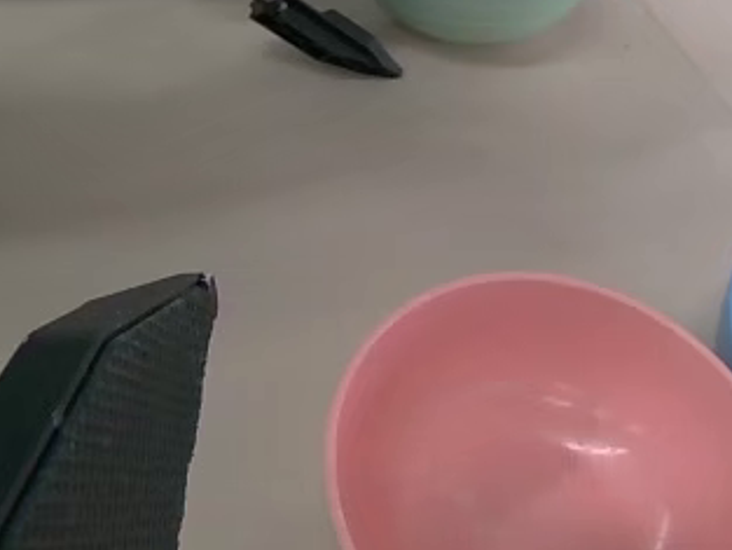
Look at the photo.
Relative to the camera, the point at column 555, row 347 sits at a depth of 30 centimetres.
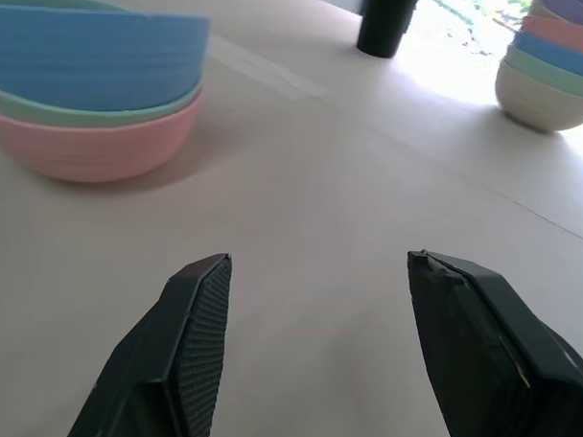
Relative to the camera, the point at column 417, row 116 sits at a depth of 39 centimetres.
